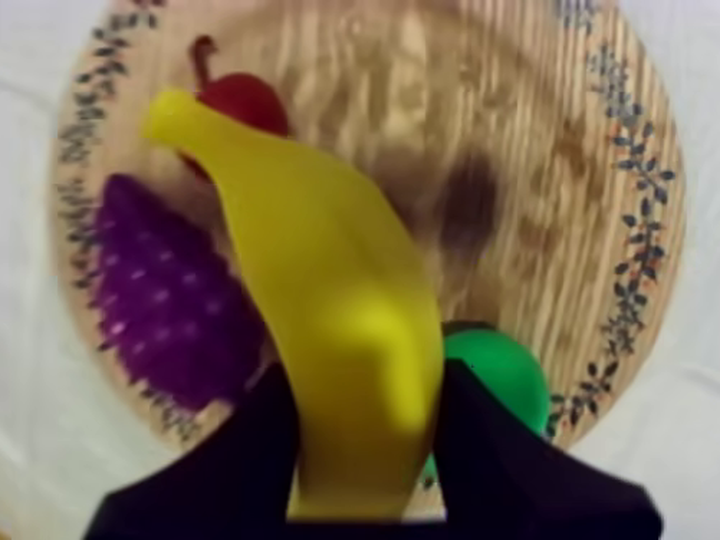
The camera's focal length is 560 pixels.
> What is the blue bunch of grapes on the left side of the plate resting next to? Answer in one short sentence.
The bunch of grapes is purple, not blue, and it rests next to the banana.
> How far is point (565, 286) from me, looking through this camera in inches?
10.4 inches, roughly.
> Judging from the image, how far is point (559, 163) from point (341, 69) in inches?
They're about 4.4 inches apart.
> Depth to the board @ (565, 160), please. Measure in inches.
9.9 inches, roughly.
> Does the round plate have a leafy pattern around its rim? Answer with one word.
Yes
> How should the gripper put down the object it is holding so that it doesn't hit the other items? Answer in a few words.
Lower it gently onto an empty spot.
